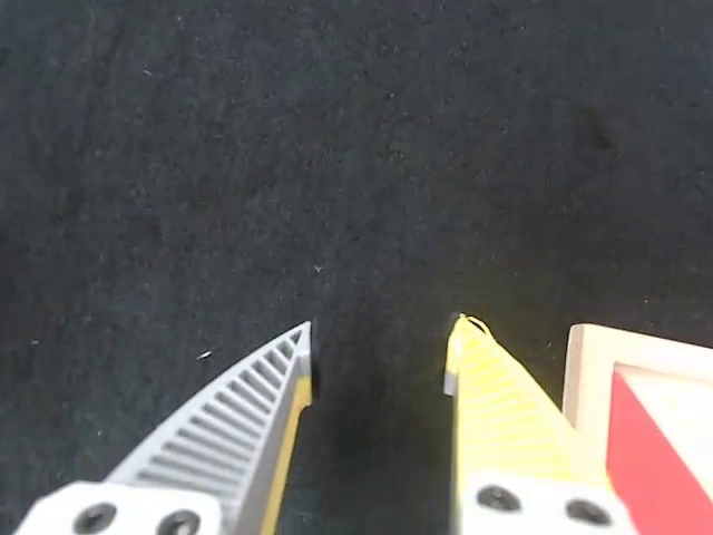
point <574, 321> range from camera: 16.2 cm
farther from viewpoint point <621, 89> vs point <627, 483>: point <621, 89>
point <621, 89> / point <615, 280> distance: 7.0 cm
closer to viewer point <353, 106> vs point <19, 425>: point <19, 425>
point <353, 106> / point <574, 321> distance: 10.0 cm
